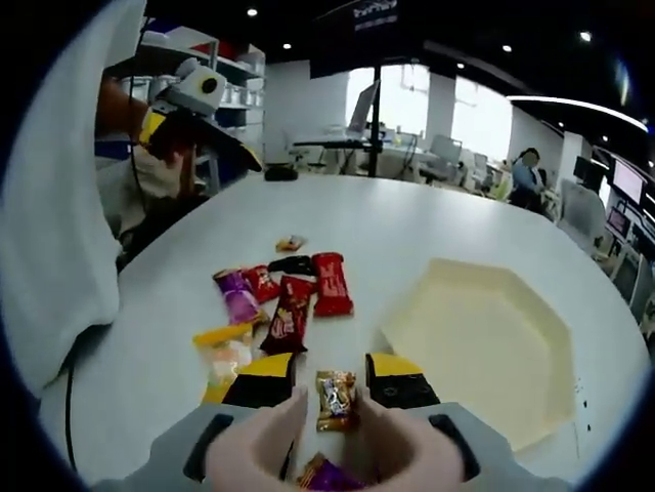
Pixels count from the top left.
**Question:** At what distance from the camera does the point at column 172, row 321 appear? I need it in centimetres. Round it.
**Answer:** Approximately 16 cm

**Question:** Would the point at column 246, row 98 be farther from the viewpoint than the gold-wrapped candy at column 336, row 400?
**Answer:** Yes

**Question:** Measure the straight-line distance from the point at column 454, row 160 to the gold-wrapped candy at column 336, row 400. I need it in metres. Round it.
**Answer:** Approximately 2.86 m

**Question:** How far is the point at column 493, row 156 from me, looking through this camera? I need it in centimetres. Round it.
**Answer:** Approximately 354 cm

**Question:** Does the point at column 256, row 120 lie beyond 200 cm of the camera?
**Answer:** Yes

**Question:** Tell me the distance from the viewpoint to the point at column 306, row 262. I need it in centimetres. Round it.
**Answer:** Approximately 24 cm

